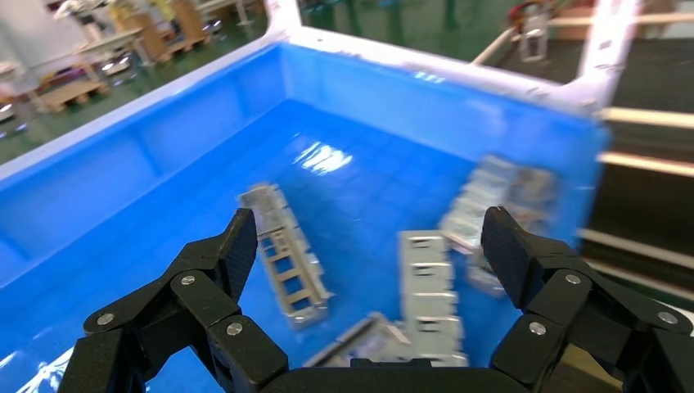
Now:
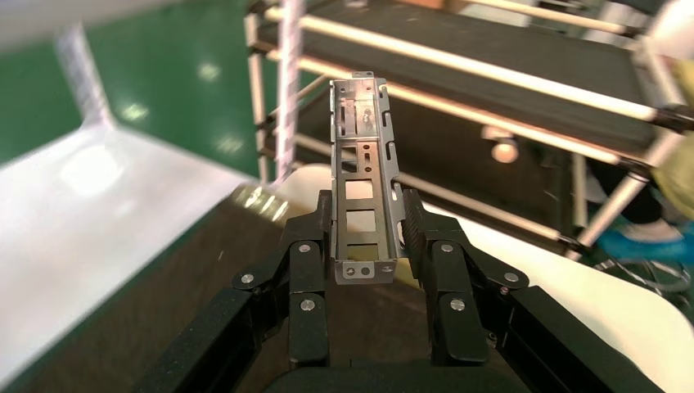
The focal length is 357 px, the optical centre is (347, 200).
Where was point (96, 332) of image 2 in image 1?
out of view
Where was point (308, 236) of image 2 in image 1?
on the gripper
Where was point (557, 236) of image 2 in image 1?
out of view
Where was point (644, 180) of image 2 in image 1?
out of view
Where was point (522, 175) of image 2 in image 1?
out of view
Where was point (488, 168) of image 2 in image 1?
out of view
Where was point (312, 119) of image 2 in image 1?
hidden
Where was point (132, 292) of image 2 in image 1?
out of view
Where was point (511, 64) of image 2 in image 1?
out of view
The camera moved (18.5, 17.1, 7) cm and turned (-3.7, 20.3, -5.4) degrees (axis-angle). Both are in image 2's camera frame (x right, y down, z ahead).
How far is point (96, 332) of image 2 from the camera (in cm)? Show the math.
Same point in image 1: out of view, so can't triangulate
Depth by eye ≈ 34.8 cm
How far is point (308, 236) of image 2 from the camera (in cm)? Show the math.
Same point in image 1: it moves with the camera, so can't triangulate
Depth by eye ≈ 12.8 cm
